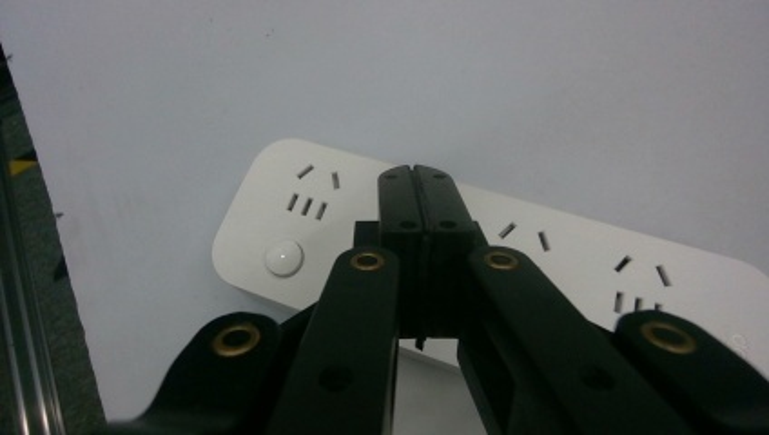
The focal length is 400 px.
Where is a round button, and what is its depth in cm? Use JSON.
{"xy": [283, 258], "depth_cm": 15.1}
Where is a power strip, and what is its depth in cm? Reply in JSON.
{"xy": [621, 270], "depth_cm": 14.3}
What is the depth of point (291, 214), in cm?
16.0
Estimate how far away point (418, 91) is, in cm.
21.5
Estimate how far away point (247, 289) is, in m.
0.15
